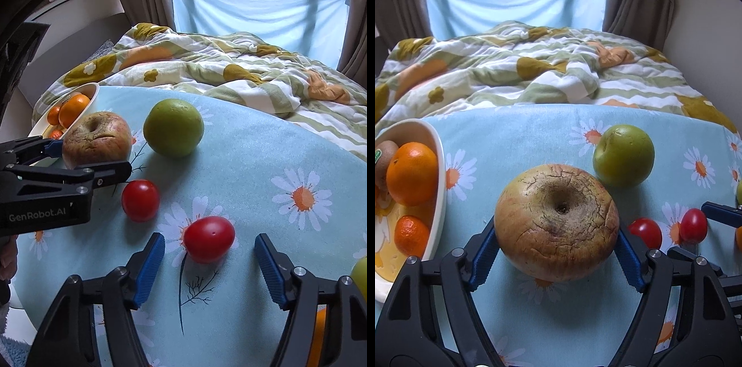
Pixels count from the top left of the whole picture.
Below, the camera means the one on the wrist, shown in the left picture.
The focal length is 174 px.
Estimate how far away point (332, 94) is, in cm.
46.1
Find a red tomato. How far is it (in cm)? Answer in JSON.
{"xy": [209, 239], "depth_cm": 10.3}
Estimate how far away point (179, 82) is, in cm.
54.7
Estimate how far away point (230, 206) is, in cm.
13.8
